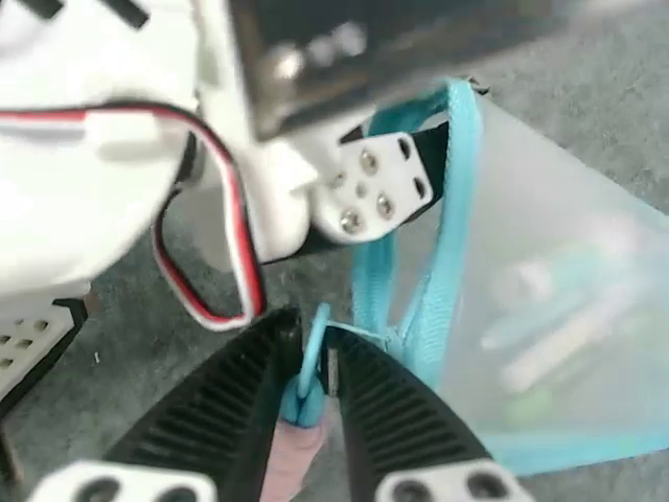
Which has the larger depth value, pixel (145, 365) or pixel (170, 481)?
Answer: pixel (145, 365)
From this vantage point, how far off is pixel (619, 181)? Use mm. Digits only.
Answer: 287
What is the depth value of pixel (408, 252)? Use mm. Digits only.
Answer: 261
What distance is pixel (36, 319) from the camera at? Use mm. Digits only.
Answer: 225
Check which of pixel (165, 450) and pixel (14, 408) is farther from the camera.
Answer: pixel (14, 408)
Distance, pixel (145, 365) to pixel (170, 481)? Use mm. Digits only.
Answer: 172
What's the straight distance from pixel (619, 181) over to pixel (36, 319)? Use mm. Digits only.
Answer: 328
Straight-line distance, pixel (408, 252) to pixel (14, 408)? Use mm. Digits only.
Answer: 209
